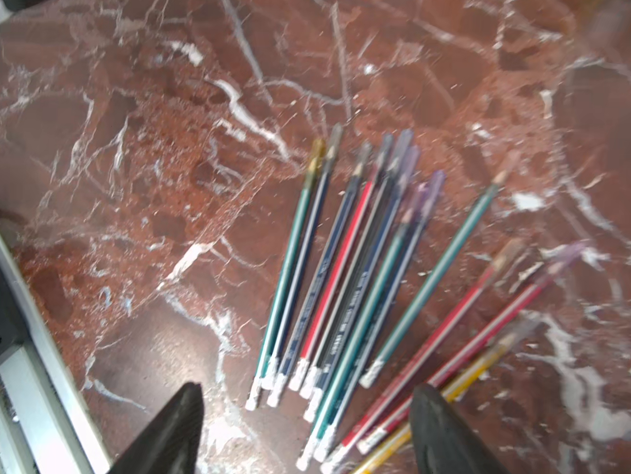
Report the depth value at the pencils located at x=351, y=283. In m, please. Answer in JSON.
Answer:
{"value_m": 0.24}
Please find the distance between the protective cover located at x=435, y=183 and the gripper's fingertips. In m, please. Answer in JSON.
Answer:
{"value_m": 0.20}
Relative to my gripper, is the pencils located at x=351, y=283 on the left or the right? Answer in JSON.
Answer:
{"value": "right"}
